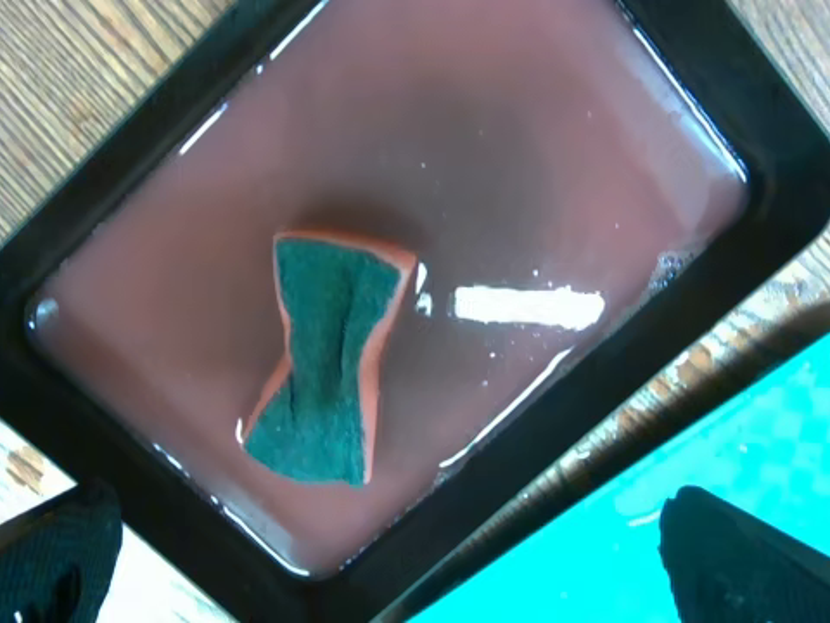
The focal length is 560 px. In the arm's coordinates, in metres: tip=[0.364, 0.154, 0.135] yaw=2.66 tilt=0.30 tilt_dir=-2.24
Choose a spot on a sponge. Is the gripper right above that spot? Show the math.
Sponge: pixel (325, 353)
Going straight down, the gripper lands at: (373, 354)
Offset right in the image ≈ -0.017 m
Offset up in the image ≈ 0.001 m
Image right, in the arm's axes = (cos(yaw), sin(yaw)) = (cos(2.66), sin(2.66)) = (-0.886, 0.463)
Image up, in the arm's axes = (-sin(yaw), cos(yaw)) = (-0.463, -0.886)
Move = offset right × image right + offset up × image up = -0.017 × (-0.886, 0.463) + 0.001 × (-0.463, -0.886) = (0.015, -0.009) m
Target = tip + move = (0.364, 0.154) + (0.015, -0.009) = (0.379, 0.145) m
Distance to move = √(0.015² + (-0.009)²) = 0.017 m
Lined up (within 0.02 m)? 0.017 < 0.02, so yes
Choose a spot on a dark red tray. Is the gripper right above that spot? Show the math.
Dark red tray: pixel (99, 260)
Going straight down, the gripper lands at: (373, 354)
Offset right in the image ≈ -0.108 m
Offset up in the image ≈ 0.032 m
Image right, in the arm's axes = (cos(yaw), sin(yaw)) = (cos(2.66), sin(2.66)) = (-0.886, 0.463)
Image up, in the arm's axes = (-sin(yaw), cos(yaw)) = (-0.463, -0.886)
Move = offset right × image right + offset up × image up = -0.108 × (-0.886, 0.463) + 0.032 × (-0.463, -0.886) = (0.081, -0.078) m
Target = tip + move = (0.364, 0.154) + (0.081, -0.078) = (0.445, 0.076) m
Distance to move = √(0.081² + (-0.078)²) = 0.112 m
Lined up (within 0.02 m)? 0.112 ≥ 0.02, so no
